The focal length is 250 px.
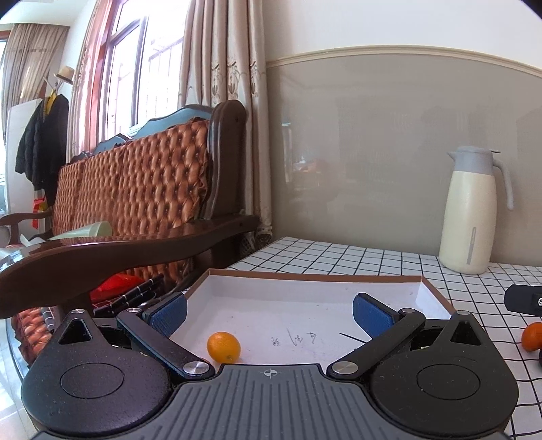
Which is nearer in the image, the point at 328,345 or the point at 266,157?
the point at 328,345

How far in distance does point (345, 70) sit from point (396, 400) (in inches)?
29.18

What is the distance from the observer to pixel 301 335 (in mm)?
284

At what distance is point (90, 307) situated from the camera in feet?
1.023

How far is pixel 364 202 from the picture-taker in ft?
2.081

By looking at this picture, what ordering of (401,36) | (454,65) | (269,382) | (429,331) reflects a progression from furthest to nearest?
(401,36), (454,65), (429,331), (269,382)

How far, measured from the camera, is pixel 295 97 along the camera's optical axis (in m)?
0.661

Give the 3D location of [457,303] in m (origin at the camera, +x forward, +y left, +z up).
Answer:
(0.320, -0.305, -0.114)

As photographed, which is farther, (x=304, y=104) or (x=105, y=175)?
(x=105, y=175)

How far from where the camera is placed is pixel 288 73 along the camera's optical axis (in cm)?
65.0

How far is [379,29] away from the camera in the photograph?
0.494 m

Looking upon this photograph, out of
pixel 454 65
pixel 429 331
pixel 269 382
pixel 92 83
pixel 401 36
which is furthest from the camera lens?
pixel 92 83

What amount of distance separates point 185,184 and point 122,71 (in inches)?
60.22

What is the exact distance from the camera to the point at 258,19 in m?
0.591

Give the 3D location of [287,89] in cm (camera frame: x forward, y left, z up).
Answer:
(66.5, -5.0, 42.8)

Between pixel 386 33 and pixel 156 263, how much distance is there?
81.4 cm

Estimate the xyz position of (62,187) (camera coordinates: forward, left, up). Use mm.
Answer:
(1218, 1363, 301)

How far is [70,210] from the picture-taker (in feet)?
3.577

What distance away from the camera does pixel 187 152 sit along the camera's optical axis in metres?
0.647

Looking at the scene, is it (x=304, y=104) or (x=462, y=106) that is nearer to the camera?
(x=462, y=106)

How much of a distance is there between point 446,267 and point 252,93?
69.0 centimetres

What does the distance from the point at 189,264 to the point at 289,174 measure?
1.234 ft

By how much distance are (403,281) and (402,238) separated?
1.030 ft
